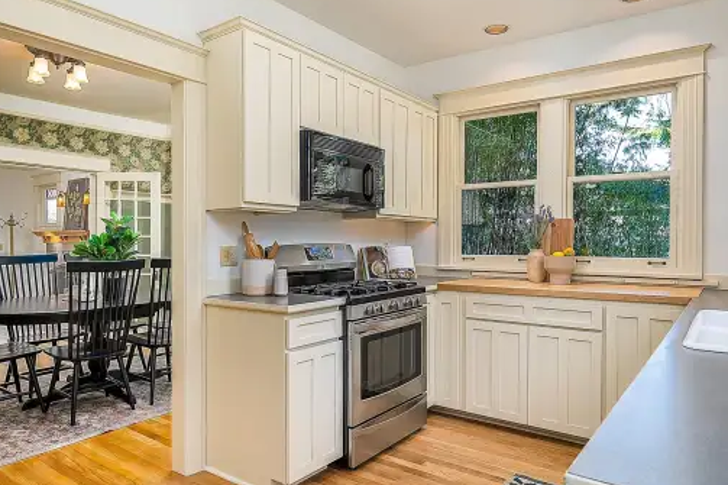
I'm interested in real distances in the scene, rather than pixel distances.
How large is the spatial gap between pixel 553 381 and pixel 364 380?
1190mm

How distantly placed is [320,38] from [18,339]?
11.6 feet

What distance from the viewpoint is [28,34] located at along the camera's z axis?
2074 millimetres

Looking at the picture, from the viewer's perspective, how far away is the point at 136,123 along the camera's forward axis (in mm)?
6378

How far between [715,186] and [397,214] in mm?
2048

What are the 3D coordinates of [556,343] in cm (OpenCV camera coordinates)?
(117, 61, 302)

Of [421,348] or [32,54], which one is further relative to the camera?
[32,54]

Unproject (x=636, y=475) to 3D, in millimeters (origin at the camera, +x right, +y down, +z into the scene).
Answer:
(326, 279, 595)

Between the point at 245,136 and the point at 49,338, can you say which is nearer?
the point at 245,136

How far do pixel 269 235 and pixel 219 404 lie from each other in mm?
1024

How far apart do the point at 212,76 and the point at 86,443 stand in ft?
7.43

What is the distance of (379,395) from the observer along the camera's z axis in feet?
9.27

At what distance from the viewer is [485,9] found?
3223mm

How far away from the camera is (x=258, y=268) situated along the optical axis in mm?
2783

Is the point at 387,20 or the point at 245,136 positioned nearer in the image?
the point at 245,136

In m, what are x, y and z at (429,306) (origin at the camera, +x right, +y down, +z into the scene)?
(0.44, 0.43, 3.41)

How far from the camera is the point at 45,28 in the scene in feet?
6.91

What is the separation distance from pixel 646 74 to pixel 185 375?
337 centimetres

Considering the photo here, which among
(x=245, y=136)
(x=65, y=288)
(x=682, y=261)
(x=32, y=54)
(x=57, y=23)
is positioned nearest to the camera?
(x=57, y=23)

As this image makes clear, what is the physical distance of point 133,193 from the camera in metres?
6.14

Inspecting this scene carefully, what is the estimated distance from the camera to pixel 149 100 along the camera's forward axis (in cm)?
546

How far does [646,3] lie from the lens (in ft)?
10.2

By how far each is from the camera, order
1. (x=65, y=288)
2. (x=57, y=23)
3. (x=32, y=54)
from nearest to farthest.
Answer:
(x=57, y=23), (x=32, y=54), (x=65, y=288)
